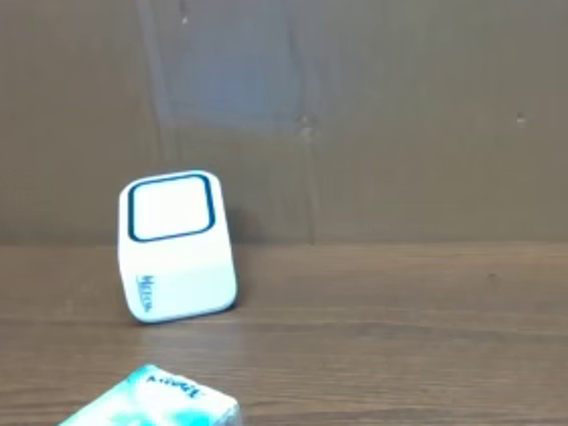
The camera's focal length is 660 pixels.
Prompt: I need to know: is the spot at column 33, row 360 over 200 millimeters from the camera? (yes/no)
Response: yes

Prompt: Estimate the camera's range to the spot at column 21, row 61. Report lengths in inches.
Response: Around 27.0 inches.

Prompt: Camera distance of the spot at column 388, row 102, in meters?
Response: The spot at column 388, row 102 sits about 0.589 meters away.

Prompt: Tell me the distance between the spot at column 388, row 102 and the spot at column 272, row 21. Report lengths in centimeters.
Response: Roughly 12.4 centimeters.

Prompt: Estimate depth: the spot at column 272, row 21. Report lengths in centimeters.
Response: The spot at column 272, row 21 sits about 59.4 centimeters away.

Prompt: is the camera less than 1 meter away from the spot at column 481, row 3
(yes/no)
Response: yes

